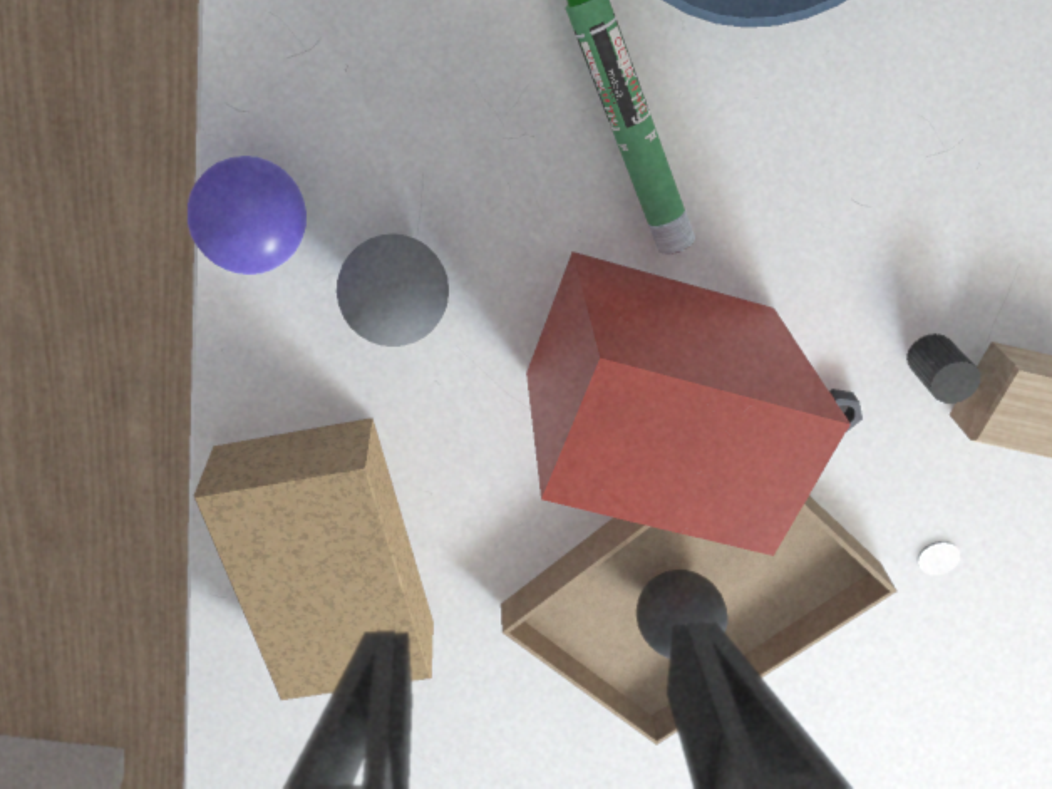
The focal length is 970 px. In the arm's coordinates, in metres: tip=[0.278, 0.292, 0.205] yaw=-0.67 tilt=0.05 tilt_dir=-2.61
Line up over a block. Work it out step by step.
Block: at (677, 407)
Spot straight below the gripper: (489, 125)
Gap right in the image ~ 0.058 m
Gap up in the image ~ -0.070 m
Image right, in the arm's axes = (cos(yaw), sin(yaw)) = (cos(-0.67), sin(-0.67)) = (0.784, -0.621)
Image up, in the arm's axes = (-sin(yaw), cos(yaw)) = (0.621, 0.784)
Move = gap right * image right + gap up * image up = 0.058 * (0.784, -0.621) + (-0.070) * (0.621, 0.784) = (0.002, -0.091) m
Goal = tip + move = (0.278, 0.292) + (0.002, -0.091) = (0.280, 0.201) m
Length of the move = sqrt(0.002**2 + (-0.091)**2) = 0.091 m
Lined up before the move (within 0.02 m)? 0.091 >= 0.02, so no
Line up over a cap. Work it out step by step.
Cap: at (943, 369)
Spot straight below the gripper: (489, 125)
Gap right in the image ~ 0.177 m
Gap up in the image ~ -0.093 m
Image right, in the arm's axes = (cos(yaw), sin(yaw)) = (cos(-0.67), sin(-0.67)) = (0.784, -0.621)
Image up, in the arm's axes = (-sin(yaw), cos(yaw)) = (0.621, 0.784)
Move = gap right * image right + gap up * image up = 0.177 * (0.784, -0.621) + (-0.093) * (0.621, 0.784) = (0.081, -0.183) m
Goal = tip + move = (0.278, 0.292) + (0.081, -0.183) = (0.359, 0.109) m
Length of the move = sqrt(0.081**2 + (-0.183)**2) = 0.200 m
Lined up before the move (within 0.02 m)? 0.200 >= 0.02, so no
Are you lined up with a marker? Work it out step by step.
Marker: at (629, 116)
Spot straight below the gripper: (489, 125)
Gap right in the image ~ 0.049 m
Gap up in the image ~ 0.006 m
Image right, in the arm's axes = (cos(yaw), sin(yaw)) = (cos(-0.67), sin(-0.67)) = (0.784, -0.621)
Image up, in the arm's axes = (-sin(yaw), cos(yaw)) = (0.621, 0.784)
Move = gap right * image right + gap up * image up = 0.049 * (0.784, -0.621) + 0.006 * (0.621, 0.784) = (0.042, -0.026) m
Goal = tip + move = (0.278, 0.292) + (0.042, -0.026) = (0.320, 0.266) m
Length of the move = sqrt(0.042**2 + (-0.026)**2) = 0.049 m
Lined up (within 0.02 m)? 0.049 >= 0.02, so no
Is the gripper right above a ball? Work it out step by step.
Ball: at (392, 290)
Spot straight below the gripper: (489, 125)
Gap right in the image ~ -0.036 m
Gap up in the image ~ -0.048 m
Image right, in the arm's axes = (cos(yaw), sin(yaw)) = (cos(-0.67), sin(-0.67)) = (0.784, -0.621)
Image up, in the arm's axes = (-sin(yaw), cos(yaw)) = (0.621, 0.784)
Move = gap right * image right + gap up * image up = -0.036 * (0.784, -0.621) + (-0.048) * (0.621, 0.784) = (-0.058, -0.015) m
Goal = tip + move = (0.278, 0.292) + (-0.058, -0.015) = (0.220, 0.277) m
Length of the move = sqrt((-0.058)**2 + (-0.015)**2) = 0.060 m
Lined up (within 0.02 m)? 0.060 >= 0.02, so no
